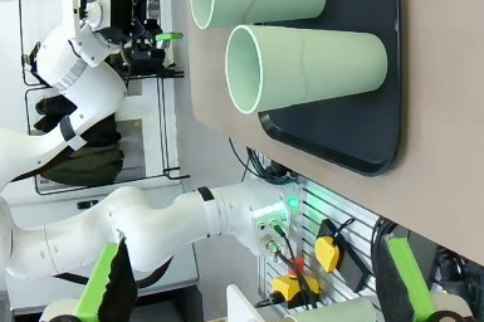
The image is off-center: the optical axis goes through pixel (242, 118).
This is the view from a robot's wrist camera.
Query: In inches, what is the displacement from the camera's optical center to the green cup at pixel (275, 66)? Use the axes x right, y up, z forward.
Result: (1.1, 2.0, 16.1)
